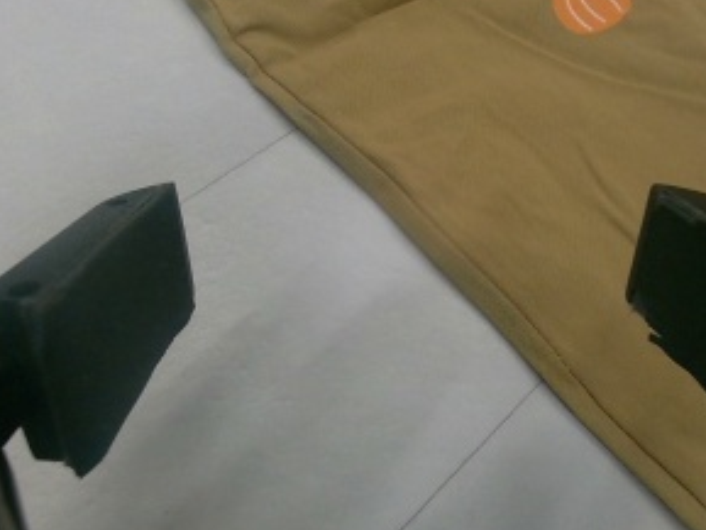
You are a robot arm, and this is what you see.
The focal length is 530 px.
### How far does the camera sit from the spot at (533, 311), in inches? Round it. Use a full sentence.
The distance from the camera to the spot at (533, 311) is 5in.

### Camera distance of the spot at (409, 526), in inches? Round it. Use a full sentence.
The spot at (409, 526) has a depth from the camera of 4in.

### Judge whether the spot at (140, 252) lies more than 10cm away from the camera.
no

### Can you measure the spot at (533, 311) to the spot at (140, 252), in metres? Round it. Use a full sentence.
From the spot at (533, 311) to the spot at (140, 252) it is 0.09m.

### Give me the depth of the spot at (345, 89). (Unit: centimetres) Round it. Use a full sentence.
In this image, the depth of the spot at (345, 89) is roughly 16cm.

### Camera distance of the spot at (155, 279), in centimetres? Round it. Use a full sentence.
The range from the camera to the spot at (155, 279) is 8cm.

